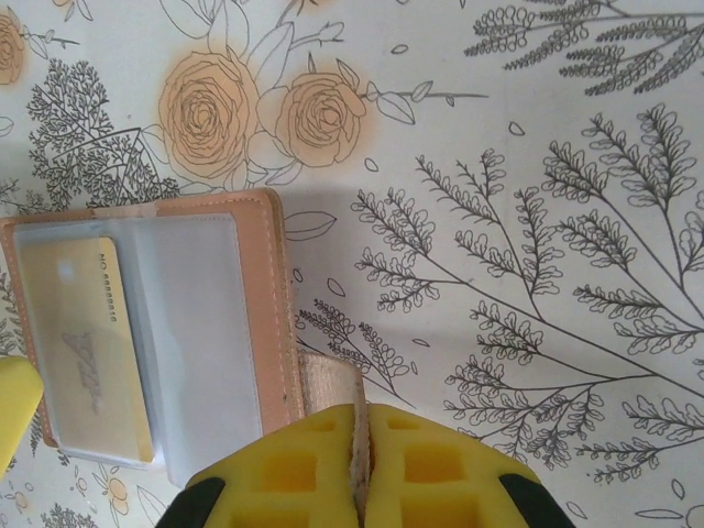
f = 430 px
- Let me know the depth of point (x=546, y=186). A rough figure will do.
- Point (x=546, y=186) sits about 10 centimeters away.
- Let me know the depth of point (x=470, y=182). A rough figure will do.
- Point (x=470, y=182) sits about 11 centimeters away.
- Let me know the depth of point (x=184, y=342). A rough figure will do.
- Point (x=184, y=342) sits about 14 centimeters away.
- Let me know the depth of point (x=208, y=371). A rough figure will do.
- Point (x=208, y=371) sits about 14 centimeters away.
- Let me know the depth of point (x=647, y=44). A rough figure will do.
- Point (x=647, y=44) sits about 9 centimeters away.
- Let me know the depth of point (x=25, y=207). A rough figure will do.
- Point (x=25, y=207) sits about 18 centimeters away.
